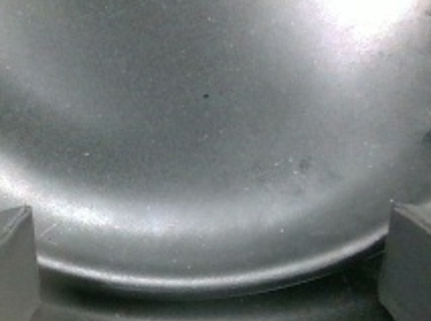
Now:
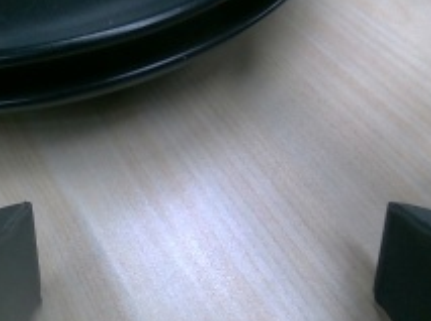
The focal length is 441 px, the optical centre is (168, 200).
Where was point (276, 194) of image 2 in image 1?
out of view
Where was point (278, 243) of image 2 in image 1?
out of view
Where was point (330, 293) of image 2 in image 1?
out of view
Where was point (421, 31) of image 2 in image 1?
out of view
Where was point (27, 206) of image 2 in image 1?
on the gripper
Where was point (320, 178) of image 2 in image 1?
out of view
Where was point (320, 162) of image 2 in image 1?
out of view
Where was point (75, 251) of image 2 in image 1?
out of view
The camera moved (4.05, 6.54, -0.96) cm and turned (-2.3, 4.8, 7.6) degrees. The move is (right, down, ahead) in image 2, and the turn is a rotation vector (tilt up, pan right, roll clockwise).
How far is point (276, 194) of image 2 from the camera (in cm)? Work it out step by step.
In image 1: out of view, so can't triangulate
Depth ≈ 11.5 cm
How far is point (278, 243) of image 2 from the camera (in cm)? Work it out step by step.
In image 1: out of view, so can't triangulate
Depth ≈ 10.8 cm
